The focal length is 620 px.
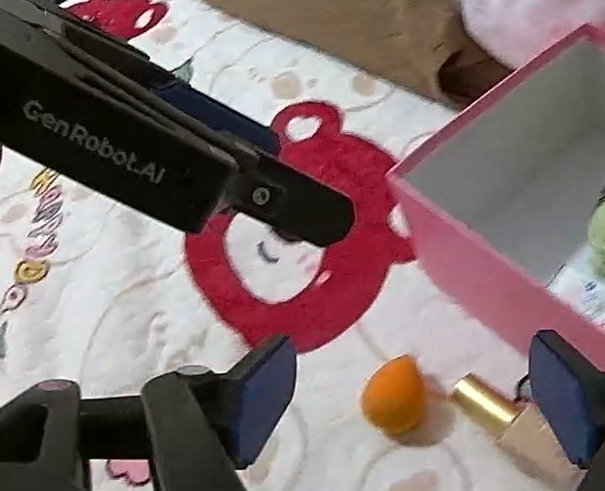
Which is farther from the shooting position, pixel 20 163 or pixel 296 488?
pixel 20 163

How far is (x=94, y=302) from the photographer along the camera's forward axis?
1.731ft

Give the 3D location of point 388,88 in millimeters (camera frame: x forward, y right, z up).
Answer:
(592, 81, 152)

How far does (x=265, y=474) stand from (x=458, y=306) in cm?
17.6

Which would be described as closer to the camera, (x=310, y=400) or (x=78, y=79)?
(x=78, y=79)

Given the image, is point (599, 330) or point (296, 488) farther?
point (296, 488)

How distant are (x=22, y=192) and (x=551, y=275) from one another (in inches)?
22.06

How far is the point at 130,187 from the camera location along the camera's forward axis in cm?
13.5

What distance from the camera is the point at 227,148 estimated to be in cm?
15.6

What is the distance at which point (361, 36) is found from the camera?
59.8cm

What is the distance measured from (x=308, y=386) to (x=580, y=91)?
0.996ft

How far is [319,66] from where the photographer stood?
0.656 meters

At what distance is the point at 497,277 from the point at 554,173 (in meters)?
0.174

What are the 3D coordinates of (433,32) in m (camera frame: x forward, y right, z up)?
(0.523, 0.112, 0.188)

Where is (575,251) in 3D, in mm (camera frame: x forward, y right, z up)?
(418, 193, -5)

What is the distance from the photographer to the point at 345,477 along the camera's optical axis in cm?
37.0

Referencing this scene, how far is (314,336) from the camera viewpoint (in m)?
0.449

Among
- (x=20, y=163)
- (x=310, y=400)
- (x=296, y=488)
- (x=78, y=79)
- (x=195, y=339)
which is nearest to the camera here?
(x=78, y=79)

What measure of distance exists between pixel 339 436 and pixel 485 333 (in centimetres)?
12.0

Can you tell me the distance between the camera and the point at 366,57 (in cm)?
60.0

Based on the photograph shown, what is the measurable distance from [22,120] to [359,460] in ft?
1.033

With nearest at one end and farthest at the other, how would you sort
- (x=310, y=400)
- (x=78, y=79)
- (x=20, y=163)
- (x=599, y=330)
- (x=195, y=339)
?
(x=78, y=79), (x=599, y=330), (x=310, y=400), (x=195, y=339), (x=20, y=163)

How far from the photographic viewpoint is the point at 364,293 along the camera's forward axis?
46.0 centimetres
